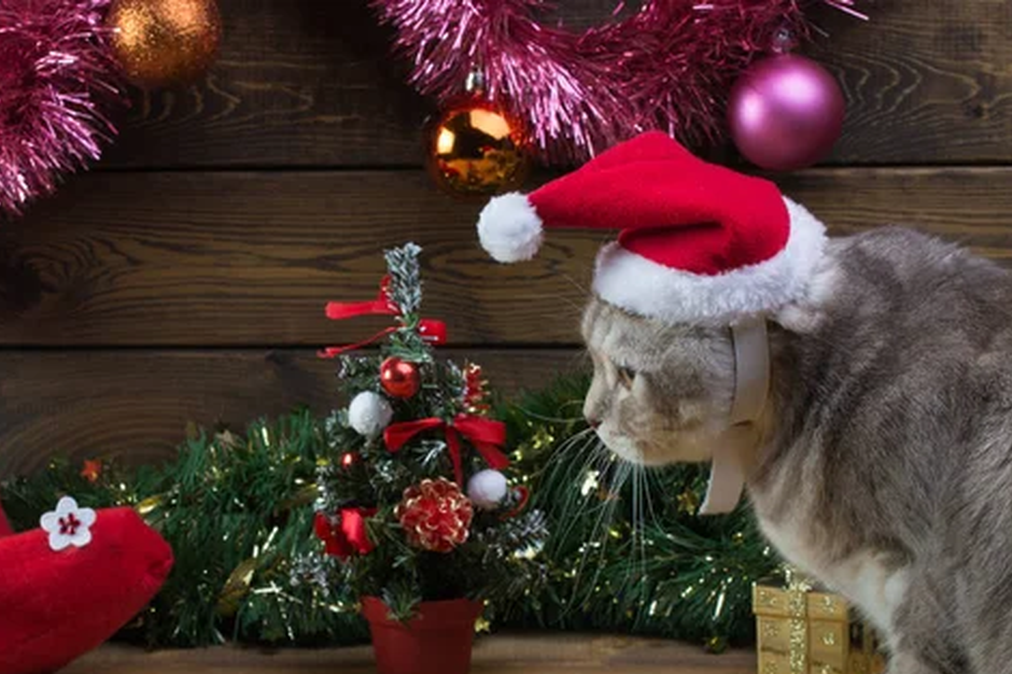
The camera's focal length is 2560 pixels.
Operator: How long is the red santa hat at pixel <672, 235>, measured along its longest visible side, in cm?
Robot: The longest measurement of the red santa hat at pixel <672, 235> is around 16.2 cm.
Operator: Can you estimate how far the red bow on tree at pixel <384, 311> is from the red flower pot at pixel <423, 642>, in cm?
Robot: Taking depth into account, the red flower pot at pixel <423, 642> and the red bow on tree at pixel <384, 311> are 19.0 cm apart.
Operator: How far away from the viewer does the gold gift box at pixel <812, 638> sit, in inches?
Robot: The estimated depth of the gold gift box at pixel <812, 638> from the camera is 56.9 in.
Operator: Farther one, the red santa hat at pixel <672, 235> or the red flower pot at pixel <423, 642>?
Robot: Of the two, the red santa hat at pixel <672, 235> and the red flower pot at pixel <423, 642>, the farther is the red flower pot.
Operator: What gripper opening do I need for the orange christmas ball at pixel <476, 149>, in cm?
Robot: The span of the orange christmas ball at pixel <476, 149> from edge to edge is 6.4 cm.
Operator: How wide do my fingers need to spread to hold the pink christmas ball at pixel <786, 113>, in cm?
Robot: In reality, the pink christmas ball at pixel <786, 113> is 6.9 cm wide.
